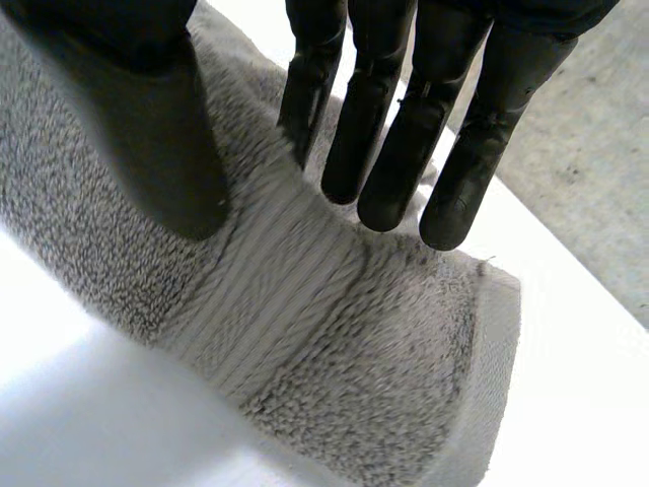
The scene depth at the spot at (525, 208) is 22.9 inches.
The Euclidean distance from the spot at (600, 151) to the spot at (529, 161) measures 3.4 inches.
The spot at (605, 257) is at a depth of 21.2 inches.
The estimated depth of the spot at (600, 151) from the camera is 20.5 inches.
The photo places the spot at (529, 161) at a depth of 22.6 inches.
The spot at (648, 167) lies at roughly 19.4 inches from the camera.
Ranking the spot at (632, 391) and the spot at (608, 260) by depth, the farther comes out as the spot at (608, 260).
